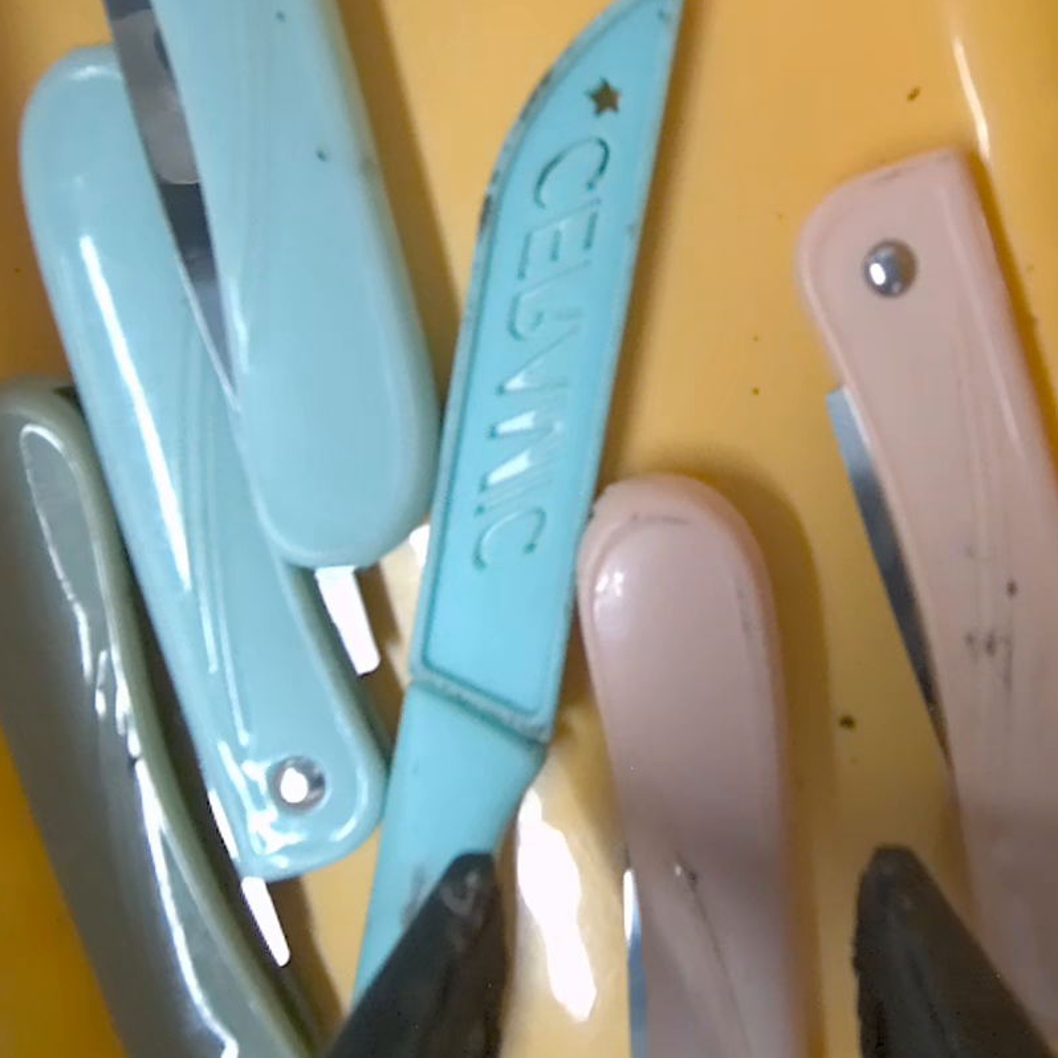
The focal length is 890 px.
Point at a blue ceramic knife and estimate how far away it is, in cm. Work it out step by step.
Position in the image: (568, 192)
Edge pixels: (440, 463), (594, 490)
Apparent size = sqrt((594 - 440)^2 + (490 - 463)^2) = 156 px
Actual size: about 1.9 cm
Distance from the camera = focal length * actual size / apparent size = 890 * 1.9 / 156 = 10.8 cm
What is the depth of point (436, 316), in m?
0.11
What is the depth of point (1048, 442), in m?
0.10
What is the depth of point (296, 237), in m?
0.10
